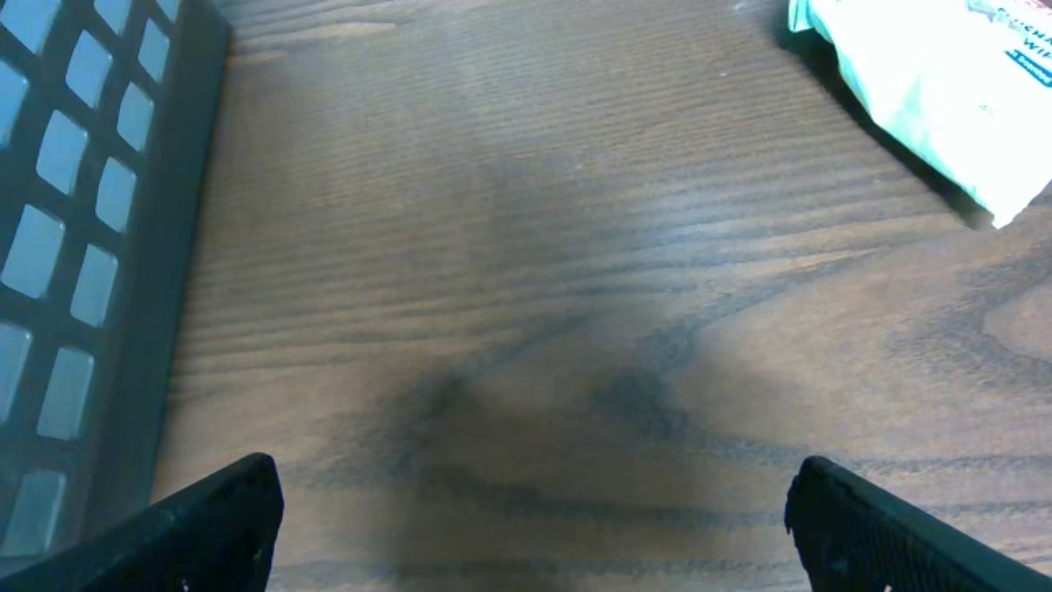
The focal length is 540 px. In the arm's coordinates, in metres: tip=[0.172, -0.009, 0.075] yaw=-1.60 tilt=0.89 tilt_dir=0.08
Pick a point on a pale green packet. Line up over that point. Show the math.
Pale green packet: at (944, 58)
Spot straight below the gripper: (563, 509)
Gap right in the image ~ 0.136 m
Gap up in the image ~ 0.140 m
Image right, in the arm's axes = (cos(yaw), sin(yaw)) = (cos(-1.60), sin(-1.60)) = (-0.029, -1.000)
Image up, in the arm's axes = (-sin(yaw), cos(yaw)) = (1.000, -0.029)
Move = gap right * image right + gap up * image up = 0.136 * (-0.029, -1.000) + 0.140 * (1.000, -0.029) = (0.136, -0.140) m
Target = tip + move = (0.172, -0.009) + (0.136, -0.140) = (0.308, -0.149) m
Length of the move = sqrt(0.136**2 + (-0.140)**2) = 0.195 m
Lined up before the move (within 0.02 m)? 0.195 >= 0.02, so no
